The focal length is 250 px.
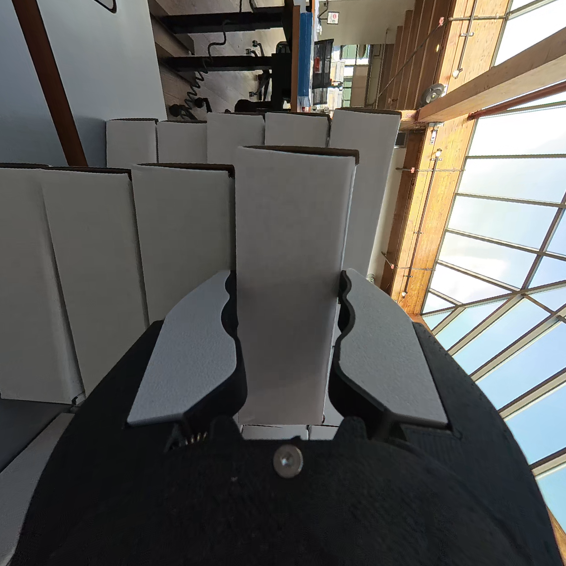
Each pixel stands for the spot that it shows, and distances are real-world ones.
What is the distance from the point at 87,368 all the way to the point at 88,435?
0.138m

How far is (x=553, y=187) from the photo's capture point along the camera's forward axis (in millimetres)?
4241

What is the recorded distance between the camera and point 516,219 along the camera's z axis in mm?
4808

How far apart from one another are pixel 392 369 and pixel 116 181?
0.153 meters

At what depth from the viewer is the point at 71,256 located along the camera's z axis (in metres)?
0.149

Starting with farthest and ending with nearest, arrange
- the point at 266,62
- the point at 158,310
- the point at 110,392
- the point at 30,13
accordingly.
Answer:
the point at 266,62 → the point at 30,13 → the point at 158,310 → the point at 110,392

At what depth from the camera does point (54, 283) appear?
0.156 metres

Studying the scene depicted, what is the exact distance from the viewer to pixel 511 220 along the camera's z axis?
16.003 ft

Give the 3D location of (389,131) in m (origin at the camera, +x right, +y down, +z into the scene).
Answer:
(0.085, -0.120, 0.199)

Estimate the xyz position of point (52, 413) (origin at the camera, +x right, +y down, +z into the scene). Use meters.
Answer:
(-0.195, 0.111, 0.217)

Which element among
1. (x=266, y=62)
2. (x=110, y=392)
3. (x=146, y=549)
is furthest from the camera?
(x=266, y=62)

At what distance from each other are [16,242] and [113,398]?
0.154 meters

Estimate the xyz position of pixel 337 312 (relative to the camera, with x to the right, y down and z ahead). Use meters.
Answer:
(0.036, 0.019, 0.160)

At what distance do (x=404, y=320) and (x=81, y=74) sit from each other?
32.7cm

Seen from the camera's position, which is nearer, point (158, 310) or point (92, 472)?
point (92, 472)

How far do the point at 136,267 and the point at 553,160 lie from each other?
657.8 cm

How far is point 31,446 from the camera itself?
0.196 m

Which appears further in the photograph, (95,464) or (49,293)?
(49,293)

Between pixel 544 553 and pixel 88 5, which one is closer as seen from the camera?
pixel 544 553

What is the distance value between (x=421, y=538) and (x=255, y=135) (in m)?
0.255

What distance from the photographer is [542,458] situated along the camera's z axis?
3.389 m

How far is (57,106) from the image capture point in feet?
0.687

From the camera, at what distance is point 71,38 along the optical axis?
0.217 metres
